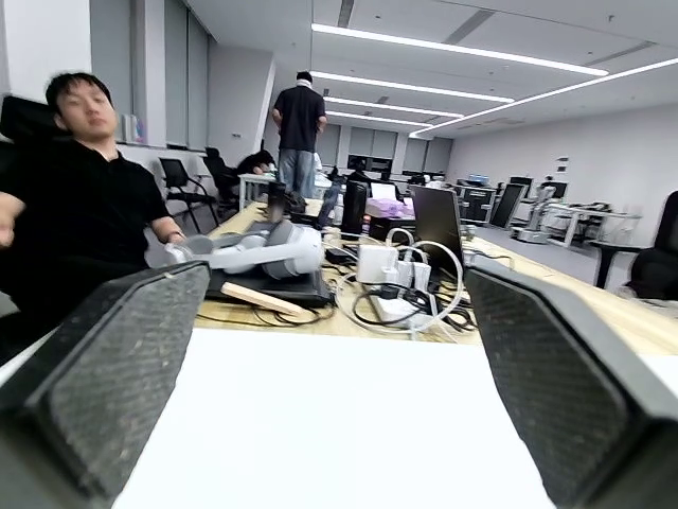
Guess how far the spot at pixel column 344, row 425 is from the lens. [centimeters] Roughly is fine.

33 cm

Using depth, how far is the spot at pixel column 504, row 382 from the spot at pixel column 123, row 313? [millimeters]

83 mm

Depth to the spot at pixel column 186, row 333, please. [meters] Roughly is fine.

0.08 m

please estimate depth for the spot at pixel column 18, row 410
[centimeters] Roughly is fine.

4 cm

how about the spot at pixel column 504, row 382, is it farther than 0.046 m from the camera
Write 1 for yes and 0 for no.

1

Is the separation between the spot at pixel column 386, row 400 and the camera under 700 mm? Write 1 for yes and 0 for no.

1

